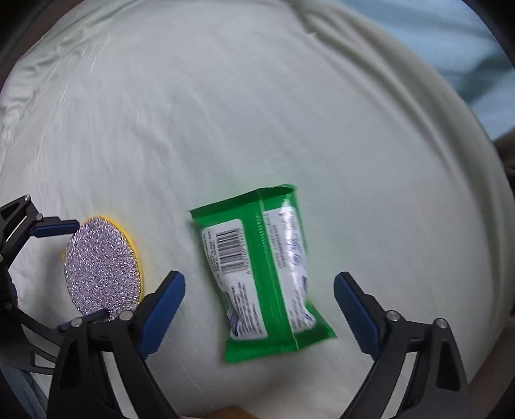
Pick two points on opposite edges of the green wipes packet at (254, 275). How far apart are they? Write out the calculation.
True span ≈ 5.5 cm
Edges: (218, 286), (306, 261)
Apparent span = √((306 − 218)² + (286 − 261)²) = 91 px
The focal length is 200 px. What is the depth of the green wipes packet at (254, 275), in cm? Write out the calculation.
Distance from the camera = focal length × true span / apparent span = 200 × 5.5 / 91 = 12.1 cm
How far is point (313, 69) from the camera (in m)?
0.165
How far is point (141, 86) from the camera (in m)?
0.159
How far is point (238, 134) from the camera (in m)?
0.148
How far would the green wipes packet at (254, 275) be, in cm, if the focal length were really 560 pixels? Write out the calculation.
Distance from the camera = focal length × true span / apparent span = 560 × 5.5 / 91 = 33.8 cm
